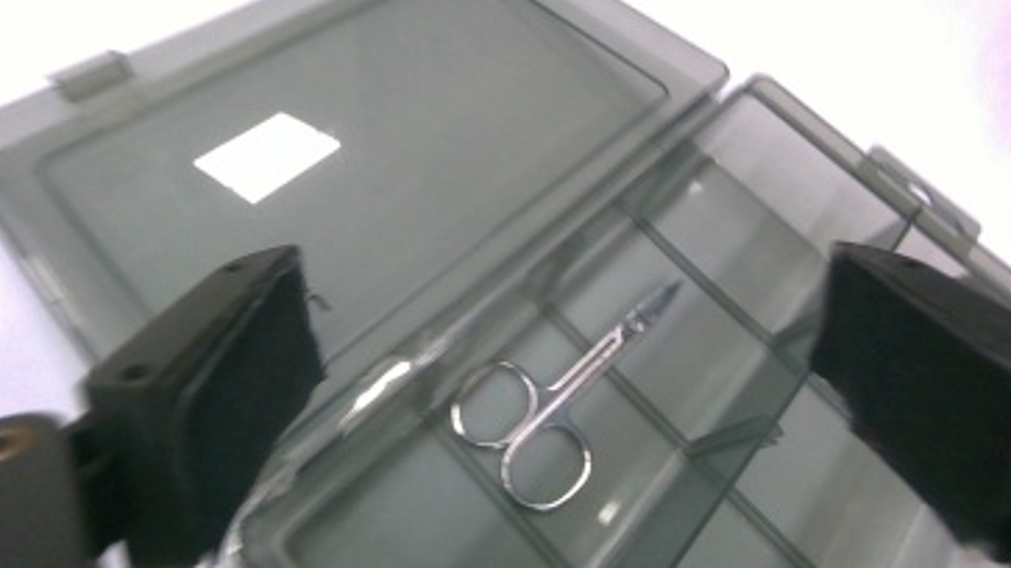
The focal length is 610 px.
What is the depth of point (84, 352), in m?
0.156
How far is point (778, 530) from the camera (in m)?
0.168
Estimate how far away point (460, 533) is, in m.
0.153
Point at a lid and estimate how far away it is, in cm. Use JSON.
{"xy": [332, 137], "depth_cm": 20.2}
